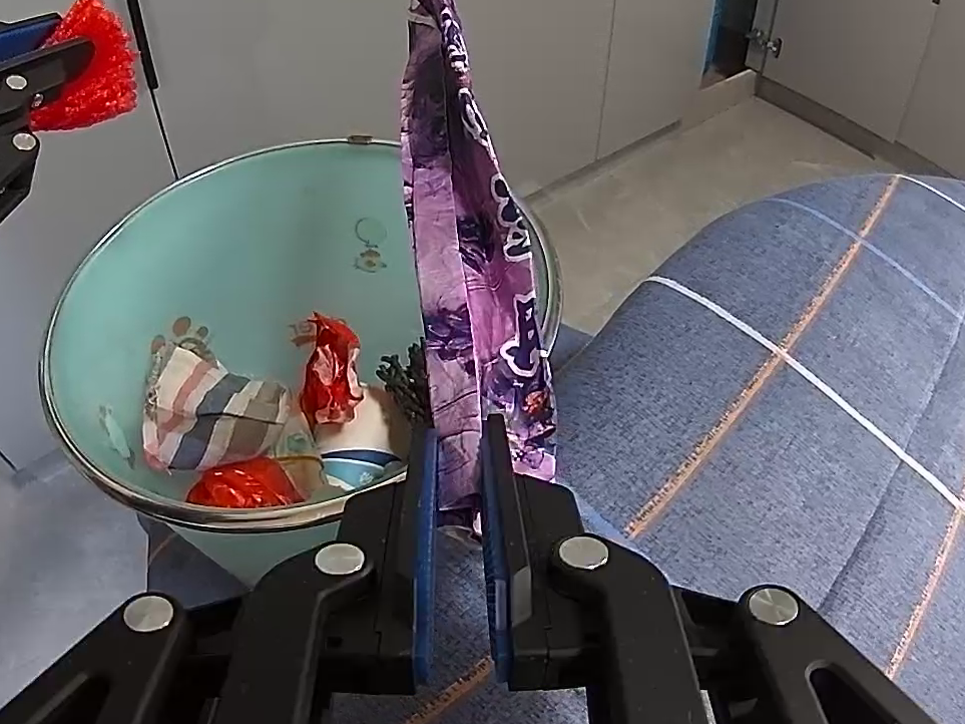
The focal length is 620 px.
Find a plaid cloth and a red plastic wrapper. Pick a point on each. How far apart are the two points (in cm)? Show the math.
Plaid cloth: at (915, 402), depth ≈ 17.3 cm
Red plastic wrapper: at (331, 393), depth ≈ 36.8 cm
Gap across the image ≈ 24.0 cm
Depth gap = 36.8 - 17.3 = 19.5 cm
Straight-line distance = √(gap across the image² + depth gap²) = √(24.0² + 19.5²) = 30.9 cm
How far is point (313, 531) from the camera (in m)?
0.171
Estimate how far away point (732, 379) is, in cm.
18.2
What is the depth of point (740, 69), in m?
1.641
